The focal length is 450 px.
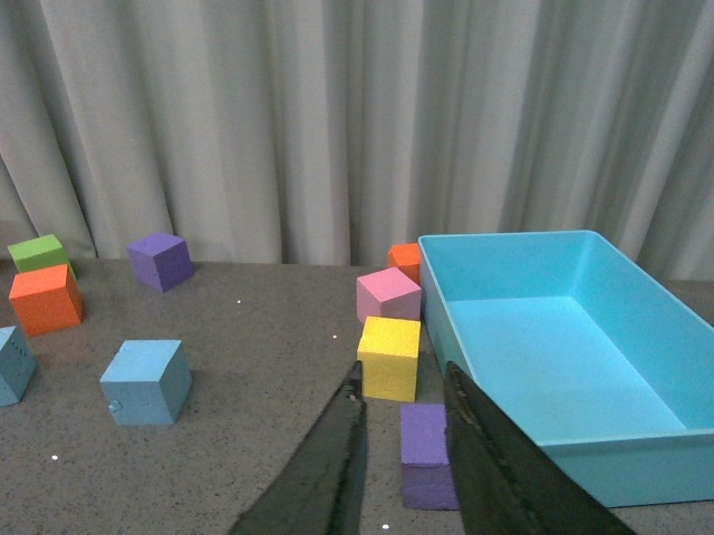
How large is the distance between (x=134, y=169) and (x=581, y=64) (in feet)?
2.080

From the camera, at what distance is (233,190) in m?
0.648

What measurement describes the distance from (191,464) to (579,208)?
0.604 metres

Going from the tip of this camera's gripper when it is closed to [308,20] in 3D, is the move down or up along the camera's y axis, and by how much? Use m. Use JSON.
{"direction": "up", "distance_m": 0.332}

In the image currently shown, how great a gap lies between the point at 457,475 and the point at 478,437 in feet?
0.054

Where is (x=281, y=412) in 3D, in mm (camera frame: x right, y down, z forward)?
(-76, 141, 446)

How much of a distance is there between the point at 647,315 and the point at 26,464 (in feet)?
2.062

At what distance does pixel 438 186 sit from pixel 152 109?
435 millimetres

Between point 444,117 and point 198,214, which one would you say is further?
point 198,214

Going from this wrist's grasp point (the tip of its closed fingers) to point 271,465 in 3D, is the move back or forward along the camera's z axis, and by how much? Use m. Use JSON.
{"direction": "forward", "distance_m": 0.293}

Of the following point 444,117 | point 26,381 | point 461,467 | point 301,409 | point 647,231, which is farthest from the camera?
point 647,231

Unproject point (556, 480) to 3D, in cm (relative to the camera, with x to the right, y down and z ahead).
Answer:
(2.9, 3.1, 6.5)

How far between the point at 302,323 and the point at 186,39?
15.24 inches

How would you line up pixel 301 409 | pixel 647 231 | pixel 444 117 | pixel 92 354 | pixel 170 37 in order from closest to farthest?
1. pixel 301 409
2. pixel 92 354
3. pixel 170 37
4. pixel 444 117
5. pixel 647 231

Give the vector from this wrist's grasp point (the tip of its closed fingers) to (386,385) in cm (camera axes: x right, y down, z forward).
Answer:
(2.1, 9.1, 34.9)

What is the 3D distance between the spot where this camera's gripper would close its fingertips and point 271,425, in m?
0.367

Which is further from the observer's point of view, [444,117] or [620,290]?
[444,117]

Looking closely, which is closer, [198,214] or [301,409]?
[301,409]

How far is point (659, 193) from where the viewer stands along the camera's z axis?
0.625m

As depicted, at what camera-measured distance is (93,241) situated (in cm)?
73.3

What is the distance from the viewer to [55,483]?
38.1cm

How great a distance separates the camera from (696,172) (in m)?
0.628

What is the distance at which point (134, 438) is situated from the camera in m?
0.420

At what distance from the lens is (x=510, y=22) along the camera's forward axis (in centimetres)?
54.1

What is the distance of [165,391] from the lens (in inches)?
16.30

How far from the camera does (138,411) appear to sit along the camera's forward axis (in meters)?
0.421

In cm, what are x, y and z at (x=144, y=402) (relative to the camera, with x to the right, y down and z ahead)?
(-20.0, 12.2, 41.4)
